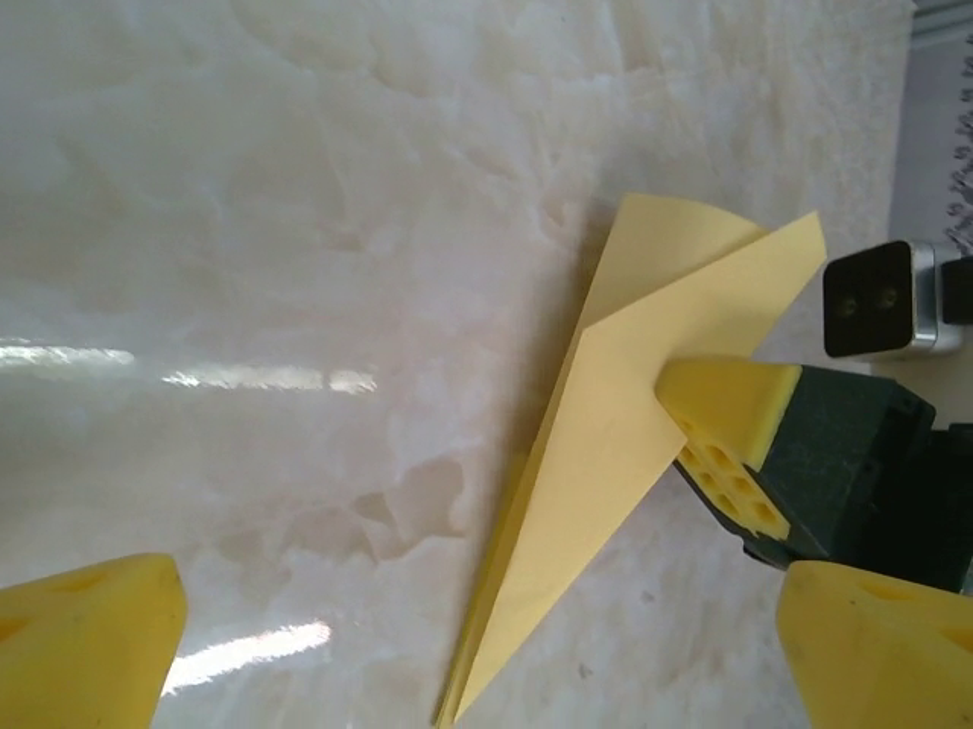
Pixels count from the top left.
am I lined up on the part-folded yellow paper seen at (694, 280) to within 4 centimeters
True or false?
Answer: false
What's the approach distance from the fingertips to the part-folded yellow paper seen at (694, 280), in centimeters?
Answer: approximately 11.5 centimeters
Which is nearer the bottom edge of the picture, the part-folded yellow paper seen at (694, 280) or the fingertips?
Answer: the fingertips
